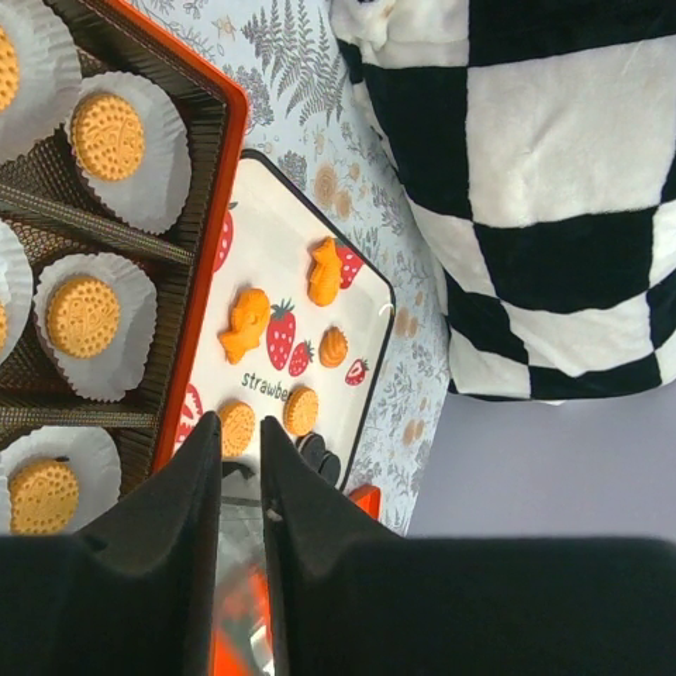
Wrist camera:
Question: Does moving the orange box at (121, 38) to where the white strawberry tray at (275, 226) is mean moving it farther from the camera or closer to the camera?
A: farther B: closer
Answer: A

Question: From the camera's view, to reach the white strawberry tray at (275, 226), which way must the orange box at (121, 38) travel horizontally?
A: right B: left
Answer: A

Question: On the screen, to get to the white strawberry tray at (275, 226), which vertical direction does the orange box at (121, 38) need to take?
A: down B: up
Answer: A

